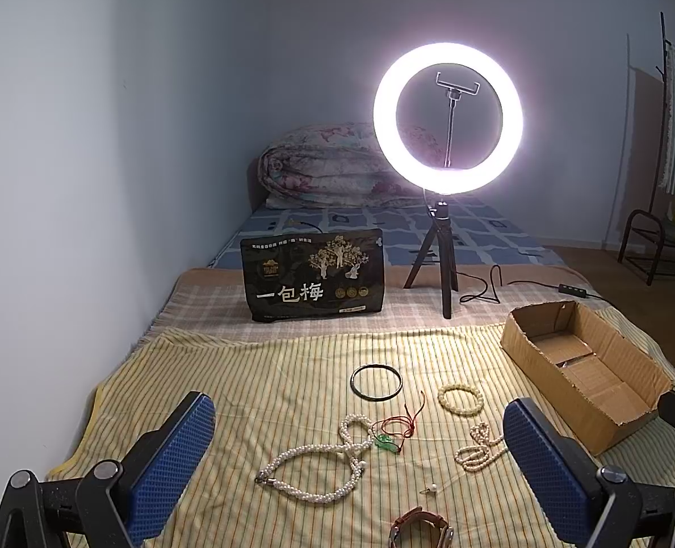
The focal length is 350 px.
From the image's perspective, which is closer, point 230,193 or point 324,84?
point 230,193

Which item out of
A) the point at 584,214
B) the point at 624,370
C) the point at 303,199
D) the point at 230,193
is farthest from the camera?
the point at 584,214

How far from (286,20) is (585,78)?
1725 millimetres

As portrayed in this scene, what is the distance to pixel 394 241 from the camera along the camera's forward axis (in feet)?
3.306

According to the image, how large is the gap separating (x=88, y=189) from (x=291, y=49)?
1.493 meters

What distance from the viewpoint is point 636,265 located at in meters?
1.580

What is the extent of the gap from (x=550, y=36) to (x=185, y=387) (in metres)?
2.290

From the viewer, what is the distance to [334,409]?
16.09 inches

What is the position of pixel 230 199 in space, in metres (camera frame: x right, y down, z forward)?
(-0.348, -0.246, 1.090)

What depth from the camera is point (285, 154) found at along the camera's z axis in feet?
4.074

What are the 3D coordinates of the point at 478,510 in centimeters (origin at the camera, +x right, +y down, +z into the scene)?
(13.7, 23.1, 26.6)

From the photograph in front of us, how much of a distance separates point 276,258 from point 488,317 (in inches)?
15.34

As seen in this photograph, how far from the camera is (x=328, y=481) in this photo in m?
0.313

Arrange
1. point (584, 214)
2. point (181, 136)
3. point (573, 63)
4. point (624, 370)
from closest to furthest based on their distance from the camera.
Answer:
point (624, 370)
point (181, 136)
point (573, 63)
point (584, 214)

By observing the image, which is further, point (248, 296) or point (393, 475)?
point (248, 296)

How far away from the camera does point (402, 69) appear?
0.457 meters

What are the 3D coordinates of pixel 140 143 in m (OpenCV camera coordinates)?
(-0.358, -0.241, 0.532)

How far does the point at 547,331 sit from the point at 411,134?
15.82 inches

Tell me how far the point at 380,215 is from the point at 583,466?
1217 millimetres

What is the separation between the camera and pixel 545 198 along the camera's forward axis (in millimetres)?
1830

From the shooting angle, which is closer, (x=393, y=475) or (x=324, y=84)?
(x=393, y=475)

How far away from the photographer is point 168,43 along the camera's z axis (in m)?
0.557

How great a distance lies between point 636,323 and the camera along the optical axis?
3.677 ft
